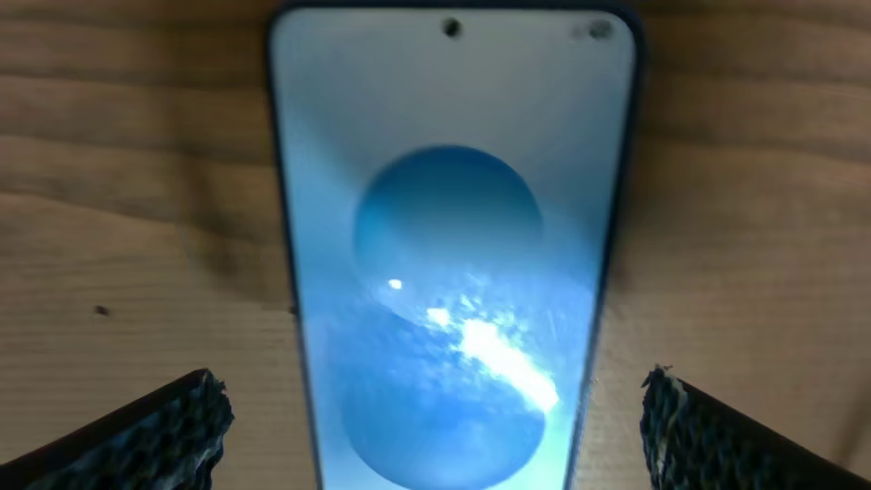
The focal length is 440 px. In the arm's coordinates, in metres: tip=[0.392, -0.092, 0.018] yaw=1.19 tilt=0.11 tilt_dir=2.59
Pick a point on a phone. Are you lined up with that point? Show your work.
Phone: pixel (455, 109)
Spot straight below the gripper: (434, 343)
Offset right in the picture ≈ 0.004 m
Offset up in the picture ≈ 0.059 m
Picture right, in the arm's axes = (cos(yaw), sin(yaw)) = (cos(1.19), sin(1.19)) = (0.372, 0.928)
Picture up, in the arm's axes = (-sin(yaw), cos(yaw)) = (-0.928, 0.372)
Move = offset right × picture right + offset up × picture up = 0.004 × (0.372, 0.928) + 0.059 × (-0.928, 0.372) = (-0.053, 0.026) m
Target = tip + move = (0.392, -0.092) + (-0.053, 0.026) = (0.339, -0.066) m
Length of the move = √((-0.053)² + 0.026²) = 0.059 m
Lined up (within 0.02 m)? 0.059 ≥ 0.02, so no
